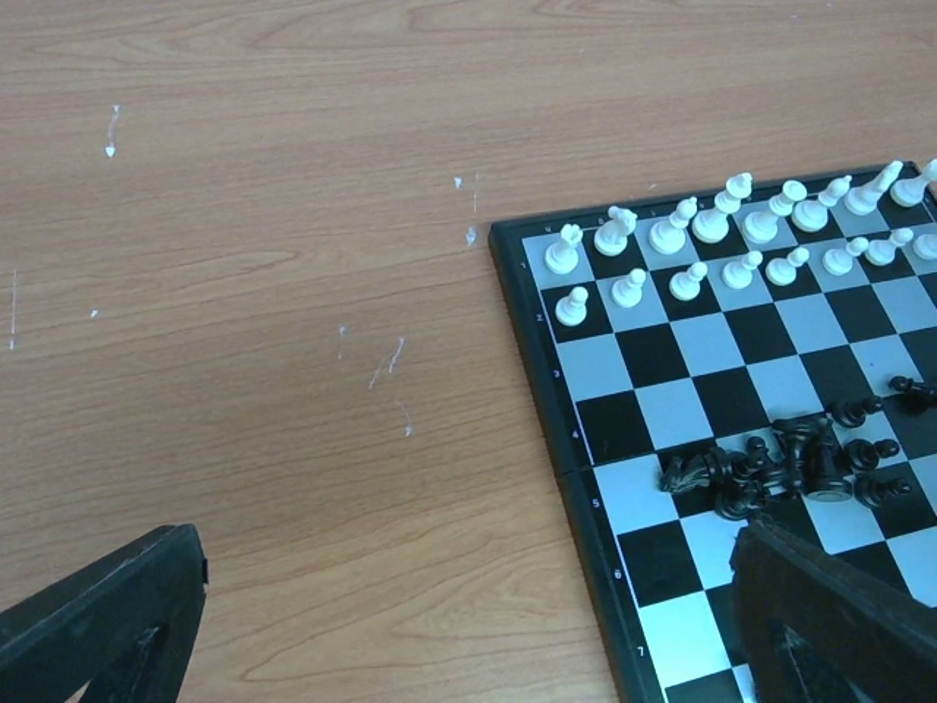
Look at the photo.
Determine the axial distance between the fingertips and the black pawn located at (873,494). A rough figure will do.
6 in
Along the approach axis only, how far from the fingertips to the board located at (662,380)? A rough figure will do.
7 in
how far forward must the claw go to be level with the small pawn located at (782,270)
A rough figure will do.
9 in
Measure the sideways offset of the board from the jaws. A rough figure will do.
4 in right
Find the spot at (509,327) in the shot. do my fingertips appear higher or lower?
Lower
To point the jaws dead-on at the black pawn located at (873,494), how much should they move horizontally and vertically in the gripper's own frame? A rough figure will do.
7 in right, then 4 in down
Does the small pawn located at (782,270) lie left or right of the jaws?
Right
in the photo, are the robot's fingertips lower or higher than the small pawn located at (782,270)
Lower
